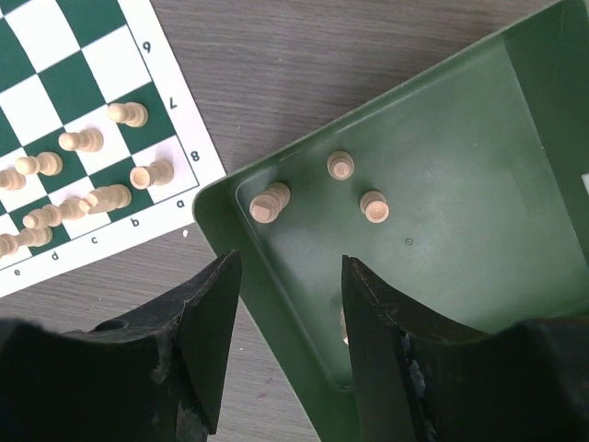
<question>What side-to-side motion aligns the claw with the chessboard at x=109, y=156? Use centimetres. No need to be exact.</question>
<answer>Around 13 centimetres left.</answer>
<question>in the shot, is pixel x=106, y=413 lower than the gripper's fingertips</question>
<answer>Yes.</answer>
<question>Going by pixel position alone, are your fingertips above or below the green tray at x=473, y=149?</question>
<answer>In the photo, the fingertips are below the green tray at x=473, y=149.</answer>
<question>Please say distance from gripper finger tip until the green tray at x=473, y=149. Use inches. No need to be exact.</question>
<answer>About 6 inches straight-line.</answer>
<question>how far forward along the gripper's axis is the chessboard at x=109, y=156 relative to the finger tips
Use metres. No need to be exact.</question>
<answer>0.11 metres ahead.</answer>
